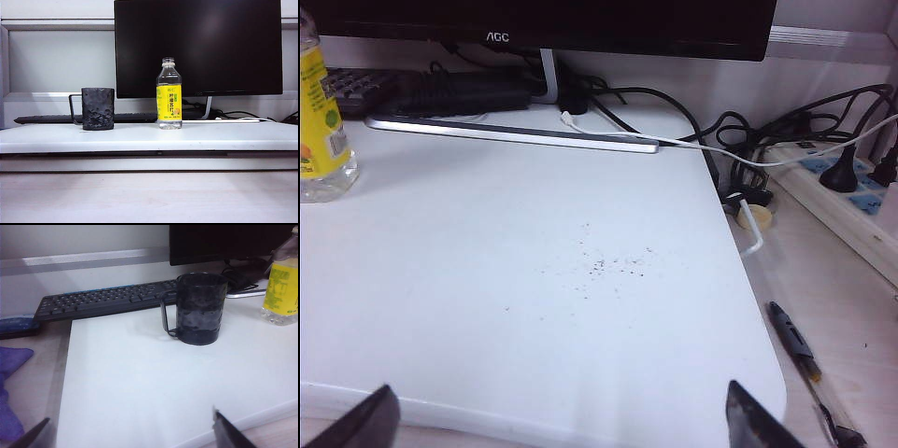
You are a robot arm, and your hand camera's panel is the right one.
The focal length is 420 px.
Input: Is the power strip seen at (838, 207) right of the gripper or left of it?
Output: right
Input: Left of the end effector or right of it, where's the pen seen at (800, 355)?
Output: right
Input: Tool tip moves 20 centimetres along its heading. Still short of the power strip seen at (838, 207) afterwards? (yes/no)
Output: yes
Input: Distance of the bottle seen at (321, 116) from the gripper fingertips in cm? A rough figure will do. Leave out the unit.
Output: 31
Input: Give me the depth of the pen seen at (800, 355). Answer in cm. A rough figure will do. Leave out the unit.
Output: 29
